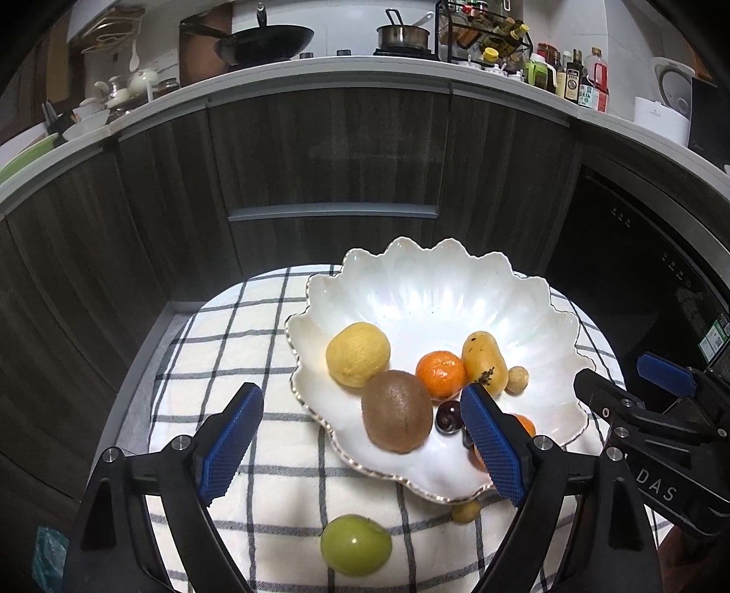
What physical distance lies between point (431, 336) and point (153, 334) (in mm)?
1026

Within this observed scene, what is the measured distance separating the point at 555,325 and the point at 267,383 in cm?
31.0

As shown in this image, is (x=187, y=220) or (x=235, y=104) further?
(x=187, y=220)

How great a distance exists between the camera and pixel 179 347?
0.293m

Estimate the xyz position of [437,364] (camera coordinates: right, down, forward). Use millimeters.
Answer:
(65, 47, 234)

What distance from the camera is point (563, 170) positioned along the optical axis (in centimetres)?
57.8

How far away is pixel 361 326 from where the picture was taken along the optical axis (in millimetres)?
242

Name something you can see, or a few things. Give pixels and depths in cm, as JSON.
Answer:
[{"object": "green fruit", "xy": [356, 550], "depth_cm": 13.0}, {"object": "bowl", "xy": [438, 292], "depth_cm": 33.5}, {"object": "small tan fruit", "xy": [466, 511], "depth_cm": 16.0}]

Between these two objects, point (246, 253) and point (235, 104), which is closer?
point (235, 104)

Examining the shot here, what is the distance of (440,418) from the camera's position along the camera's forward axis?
21.7cm

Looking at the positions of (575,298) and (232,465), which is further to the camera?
(575,298)

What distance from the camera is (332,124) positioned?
557 millimetres

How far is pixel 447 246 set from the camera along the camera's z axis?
329 millimetres

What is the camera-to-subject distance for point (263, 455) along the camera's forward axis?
0.690 ft

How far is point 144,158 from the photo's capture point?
547mm

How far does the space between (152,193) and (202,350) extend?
0.697 meters

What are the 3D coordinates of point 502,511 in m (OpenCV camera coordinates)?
(0.118, 0.169, 0.169)

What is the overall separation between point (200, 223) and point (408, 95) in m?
0.679
